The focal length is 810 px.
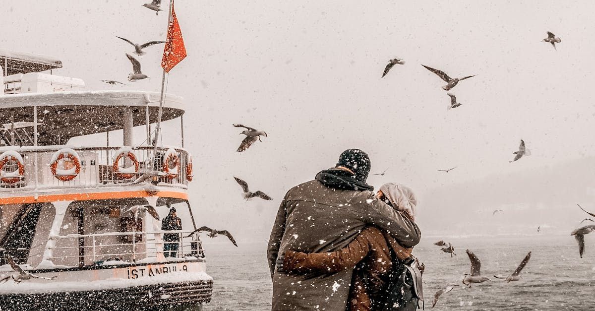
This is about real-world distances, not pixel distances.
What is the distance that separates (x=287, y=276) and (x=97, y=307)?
12150 mm

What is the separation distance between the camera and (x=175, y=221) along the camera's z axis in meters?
19.4

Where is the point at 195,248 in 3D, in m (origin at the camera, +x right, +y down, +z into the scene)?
(-2.37, 2.16, 18.73)

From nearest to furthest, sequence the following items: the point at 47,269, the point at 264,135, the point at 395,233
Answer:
the point at 395,233 < the point at 264,135 < the point at 47,269

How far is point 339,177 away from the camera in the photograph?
5.25 m

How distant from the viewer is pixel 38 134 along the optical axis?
24656mm

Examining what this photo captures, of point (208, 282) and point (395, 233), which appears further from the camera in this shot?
point (208, 282)

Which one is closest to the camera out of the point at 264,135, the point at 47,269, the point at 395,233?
the point at 395,233

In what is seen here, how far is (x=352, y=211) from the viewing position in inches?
203

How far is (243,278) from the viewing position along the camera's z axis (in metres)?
73.9

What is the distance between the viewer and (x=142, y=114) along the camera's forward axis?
2186 cm

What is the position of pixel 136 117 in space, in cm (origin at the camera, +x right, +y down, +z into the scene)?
(-446, -106, 2241)

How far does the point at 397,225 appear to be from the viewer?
5113 mm

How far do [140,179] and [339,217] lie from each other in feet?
42.9

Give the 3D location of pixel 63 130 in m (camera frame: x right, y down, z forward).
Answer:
(-7.21, -0.76, 24.91)

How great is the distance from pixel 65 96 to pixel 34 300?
4.76 m

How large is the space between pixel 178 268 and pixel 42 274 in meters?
2.80

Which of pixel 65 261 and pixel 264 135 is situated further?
pixel 65 261

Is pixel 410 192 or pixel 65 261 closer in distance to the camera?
pixel 410 192

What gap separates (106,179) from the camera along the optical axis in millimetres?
18688

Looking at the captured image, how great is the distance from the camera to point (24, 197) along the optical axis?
1811 centimetres

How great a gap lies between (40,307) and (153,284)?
2324 millimetres

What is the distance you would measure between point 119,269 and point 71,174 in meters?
2.66
